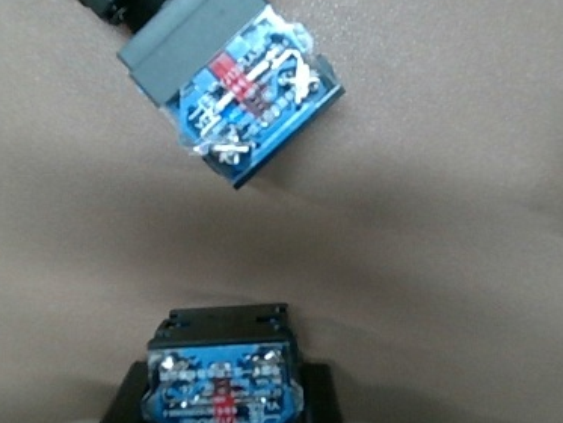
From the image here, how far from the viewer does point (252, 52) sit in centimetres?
12.2

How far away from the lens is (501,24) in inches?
5.81

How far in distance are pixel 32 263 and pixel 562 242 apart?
0.14m

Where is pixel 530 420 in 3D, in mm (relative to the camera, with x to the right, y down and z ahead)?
(68, 57, 165)

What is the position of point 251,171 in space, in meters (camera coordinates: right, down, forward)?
(-0.007, -0.009, 0.127)

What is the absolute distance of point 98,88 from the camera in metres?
0.15

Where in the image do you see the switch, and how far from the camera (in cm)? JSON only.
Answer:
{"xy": [221, 413], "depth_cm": 13.5}

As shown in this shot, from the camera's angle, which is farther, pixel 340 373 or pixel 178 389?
pixel 340 373

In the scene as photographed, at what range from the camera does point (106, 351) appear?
0.531 ft

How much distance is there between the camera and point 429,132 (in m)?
0.15

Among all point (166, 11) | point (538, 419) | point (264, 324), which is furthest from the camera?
point (538, 419)

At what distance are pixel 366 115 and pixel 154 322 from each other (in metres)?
0.08

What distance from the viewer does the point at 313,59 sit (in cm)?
12.3

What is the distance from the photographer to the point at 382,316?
0.16 m

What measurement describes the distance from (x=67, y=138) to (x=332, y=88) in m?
0.07

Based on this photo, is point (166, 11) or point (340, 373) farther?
point (340, 373)

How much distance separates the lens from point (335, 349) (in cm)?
16.2
